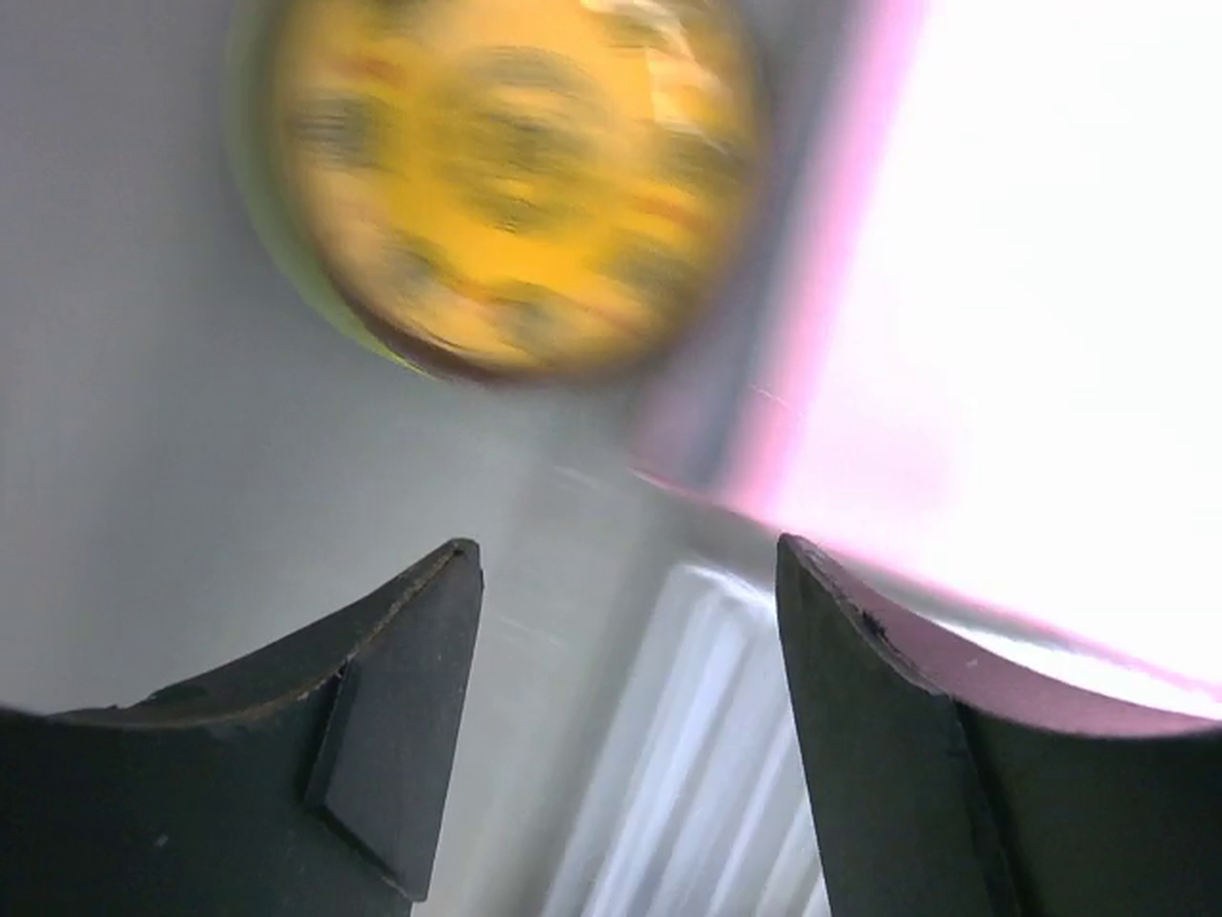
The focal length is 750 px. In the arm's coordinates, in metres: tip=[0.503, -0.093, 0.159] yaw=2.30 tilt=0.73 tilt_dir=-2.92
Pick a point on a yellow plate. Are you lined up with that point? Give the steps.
Yellow plate: at (520, 172)
Where the gripper would land if lowered vertically: (482, 430)
Error right in the picture ≈ 0.014 m
Error up in the picture ≈ 0.086 m
Picture right, in the arm's axes = (cos(yaw), sin(yaw)) = (cos(2.30), sin(2.30)) = (-0.666, 0.746)
Picture up, in the arm's axes = (-sin(yaw), cos(yaw)) = (-0.746, -0.666)
Move = error right · picture right + error up · picture up = 0.014 · (-0.666, 0.746) + 0.086 · (-0.746, -0.666) = (-0.073, -0.047) m
Target = tip + move = (0.503, -0.093) + (-0.073, -0.047) = (0.430, -0.140) m
Length of the move = √((-0.073)² + (-0.047)²) = 0.087 m
Lined up (within 0.02 m)? 0.087 ≥ 0.02, so no
